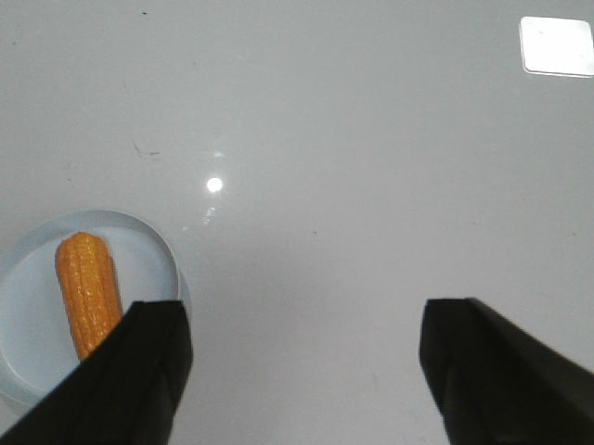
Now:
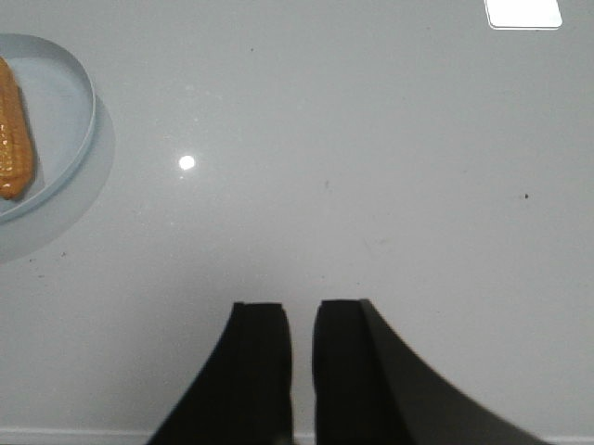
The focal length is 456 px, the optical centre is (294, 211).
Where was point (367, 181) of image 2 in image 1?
[410, 380]
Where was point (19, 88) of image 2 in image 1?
[112, 258]
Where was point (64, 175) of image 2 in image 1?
hidden
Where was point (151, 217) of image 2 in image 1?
[221, 401]
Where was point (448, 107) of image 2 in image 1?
hidden
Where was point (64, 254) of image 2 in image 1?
hidden
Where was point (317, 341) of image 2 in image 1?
on the gripper
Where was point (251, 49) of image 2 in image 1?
[311, 232]
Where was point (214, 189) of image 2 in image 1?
[276, 377]
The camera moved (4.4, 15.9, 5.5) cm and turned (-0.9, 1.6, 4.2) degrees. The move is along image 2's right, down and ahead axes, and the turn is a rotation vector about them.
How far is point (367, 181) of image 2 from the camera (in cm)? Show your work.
Same point in image 1: (410, 380)
Lens distortion: small
With the camera's turn undone = (410, 380) rotated by (0.9, -1.6, -4.2) degrees = (408, 362)
Disparity in y = 362 - 181 = 181 px
Pixels from centre = 362 - 211 = 151 px
Depth = (focal length * move down - pixels from centre * move ahead) / disparity = (456 * 15.9 - 151 * 5.5) / 181 = (7250.4 - 830.5) / 181 = 6419.9 / 181 = 35.5 cm
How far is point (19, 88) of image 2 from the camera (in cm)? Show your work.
Same point in image 1: (112, 258)
Lens distortion: small
With the camera's turn undone = (112, 258) rotated by (0.9, -1.6, -4.2) degrees = (101, 265)
Disparity in y = 265 - 88 = 177 px
Pixels from centre = 265 - 211 = 54 px
Depth = (focal length * move down - pixels from centre * move ahead) / disparity = (456 * 15.9 - 54 * 5.5) / 177 = (7250.4 - 297) / 177 = 6953.4 / 177 = 39.3 cm
